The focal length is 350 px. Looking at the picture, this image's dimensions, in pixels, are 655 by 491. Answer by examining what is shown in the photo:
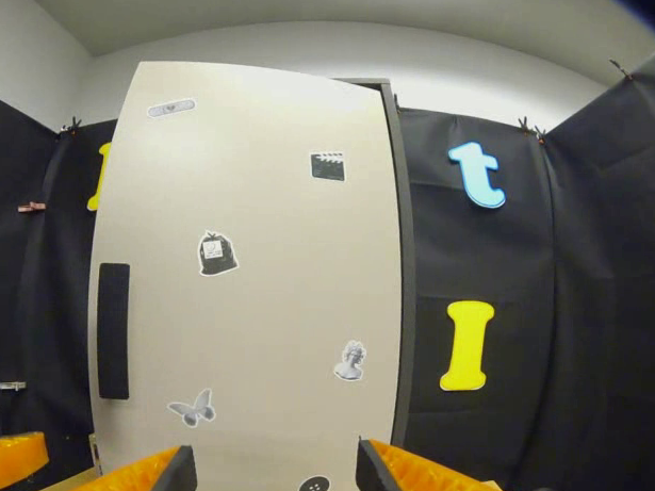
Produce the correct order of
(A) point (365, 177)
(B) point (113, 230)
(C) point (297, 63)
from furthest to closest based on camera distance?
(C) point (297, 63) > (A) point (365, 177) > (B) point (113, 230)

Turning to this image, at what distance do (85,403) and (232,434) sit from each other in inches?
35.79

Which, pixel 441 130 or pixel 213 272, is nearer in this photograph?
pixel 213 272

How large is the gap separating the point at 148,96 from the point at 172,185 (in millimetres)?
153

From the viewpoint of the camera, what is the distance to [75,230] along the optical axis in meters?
0.898

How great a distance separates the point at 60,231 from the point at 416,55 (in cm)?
162.0

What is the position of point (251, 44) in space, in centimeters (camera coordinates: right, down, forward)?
(-28.8, -107.8, 130.2)

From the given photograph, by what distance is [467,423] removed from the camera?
0.803 meters

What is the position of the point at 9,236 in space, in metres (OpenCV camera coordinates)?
(-1.051, -0.087, 0.775)

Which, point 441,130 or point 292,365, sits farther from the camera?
point 441,130

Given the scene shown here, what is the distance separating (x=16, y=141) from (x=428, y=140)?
4.833ft

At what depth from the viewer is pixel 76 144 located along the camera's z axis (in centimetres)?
100.0

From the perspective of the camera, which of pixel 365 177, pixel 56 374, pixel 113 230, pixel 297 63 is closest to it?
pixel 113 230

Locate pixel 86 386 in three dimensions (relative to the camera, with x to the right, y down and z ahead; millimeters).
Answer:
(-760, 493, 796)

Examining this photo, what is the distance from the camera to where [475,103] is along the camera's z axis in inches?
45.55

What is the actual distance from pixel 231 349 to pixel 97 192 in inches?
37.50

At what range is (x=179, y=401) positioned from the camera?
0.289 m

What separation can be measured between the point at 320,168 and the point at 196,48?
1.475 m

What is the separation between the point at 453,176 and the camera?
102.0 cm

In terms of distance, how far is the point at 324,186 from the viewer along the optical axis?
403mm

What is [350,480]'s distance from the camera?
330 mm

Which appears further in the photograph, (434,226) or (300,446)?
(434,226)

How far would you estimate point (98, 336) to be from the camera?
0.868 feet
